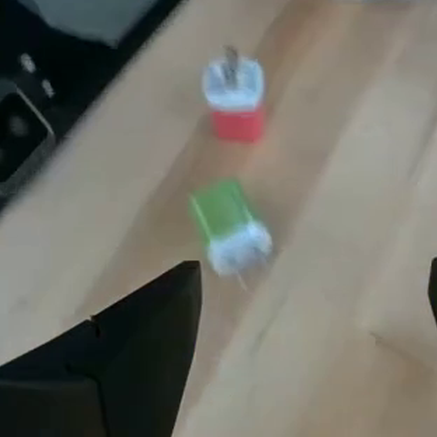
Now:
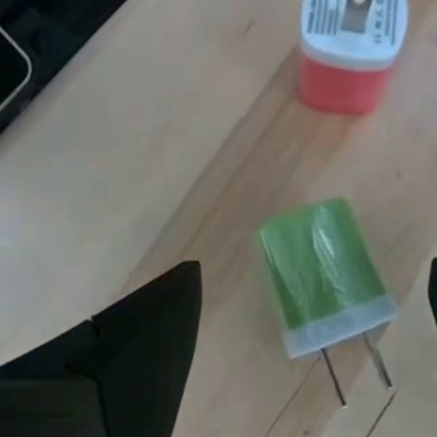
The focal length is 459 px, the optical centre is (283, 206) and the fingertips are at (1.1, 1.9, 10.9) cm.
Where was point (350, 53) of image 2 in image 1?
[233, 103]
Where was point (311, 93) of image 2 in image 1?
[220, 130]
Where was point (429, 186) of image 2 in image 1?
[298, 176]
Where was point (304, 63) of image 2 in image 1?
[212, 113]
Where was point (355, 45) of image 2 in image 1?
[236, 98]
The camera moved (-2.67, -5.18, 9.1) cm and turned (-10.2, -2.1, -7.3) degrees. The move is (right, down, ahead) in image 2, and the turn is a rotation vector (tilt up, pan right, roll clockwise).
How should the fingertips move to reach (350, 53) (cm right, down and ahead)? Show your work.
In image 1: (233, 103)
Lens distortion: small
With the camera's turn undone = (233, 103) rotated by (10.2, 2.1, 7.3) degrees = (267, 8)
Disparity in x = 267 - 350 = -83 px
Pixels from centre = 267 - 283 = -16 px
Depth = (focal length · move right - pixels from centre · move ahead) / disparity = (459 · (-2.67) - (-16) · 9.1) / (-83) = (-1225.53 - (-145.6)) / (-83) = -1079.93 / (-83) = 13.0 cm
Right of the camera = (x - centre x) · depth / focal length = (350 - 283) · 13.0 / 459 = 1.9 cm
Down from the camera = (y - centre y) · depth / focal length = (53 - 206) · 13.0 / 459 = -4.3 cm
From the fingertips = (right, down, depth) - fingertips = (1.9, -4.3, 13.0) - (1.1, 1.9, 10.9) = (0.8, -6.2, 2.1) cm
Between the fingers? no
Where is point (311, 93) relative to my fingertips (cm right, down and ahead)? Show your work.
In image 1: (220, 130)
Lens distortion: small
With the camera's turn undone = (220, 130) rotated by (10.2, 2.1, 7.3) degrees = (250, 36)
Disparity in x = 250 - 311 = -61 px
Pixels from centre = 250 - 283 = -33 px
Depth = (focal length · move right - pixels from centre · move ahead) / disparity = (459 · (-2.67) - (-33) · 9.1) / (-61) = (-1225.53 - (-300.3)) / (-61) = -925.23 / (-61) = 15.2 cm
Right of the camera = (x - centre x) · depth / focal length = (311 - 283) · 15.2 / 459 = 0.9 cm
Down from the camera = (y - centre y) · depth / focal length = (93 - 206) · 15.2 / 459 = -3.7 cm
From the fingertips = (right, down, depth) - fingertips = (0.9, -3.7, 15.2) - (1.1, 1.9, 10.9) = (-0.2, -5.6, 4.3) cm
Between the fingers? no
